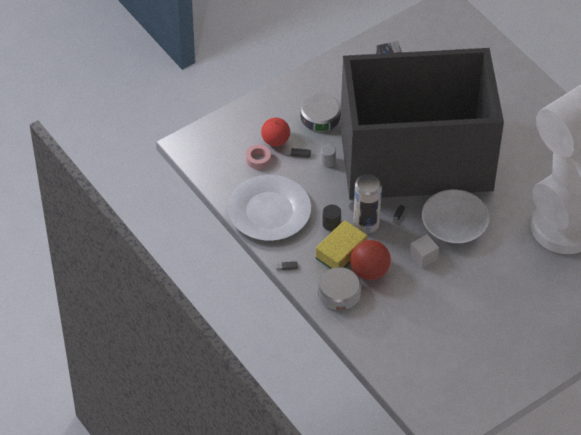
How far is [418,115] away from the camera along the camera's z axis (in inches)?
156.58

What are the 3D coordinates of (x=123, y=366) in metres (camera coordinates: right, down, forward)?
(-0.350, 0.314, 3.966)

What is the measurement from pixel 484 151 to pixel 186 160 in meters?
0.625

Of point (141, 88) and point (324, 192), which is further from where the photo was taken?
point (141, 88)

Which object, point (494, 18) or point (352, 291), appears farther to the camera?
point (494, 18)

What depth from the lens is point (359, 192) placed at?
3729 mm

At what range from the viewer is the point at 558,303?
146.67 inches

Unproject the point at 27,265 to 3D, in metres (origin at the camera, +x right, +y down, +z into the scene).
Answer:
(-0.671, 0.124, 4.828)

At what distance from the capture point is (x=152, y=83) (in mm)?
5211

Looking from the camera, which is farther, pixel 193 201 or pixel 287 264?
pixel 193 201

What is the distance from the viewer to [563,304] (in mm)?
3723

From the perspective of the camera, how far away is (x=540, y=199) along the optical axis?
3743 mm

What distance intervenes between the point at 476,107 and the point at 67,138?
4.894ft

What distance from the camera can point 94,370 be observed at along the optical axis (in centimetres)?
419.6

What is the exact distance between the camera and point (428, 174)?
3.835m

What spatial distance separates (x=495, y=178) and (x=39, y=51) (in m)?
1.848

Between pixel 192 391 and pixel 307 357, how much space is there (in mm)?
1058
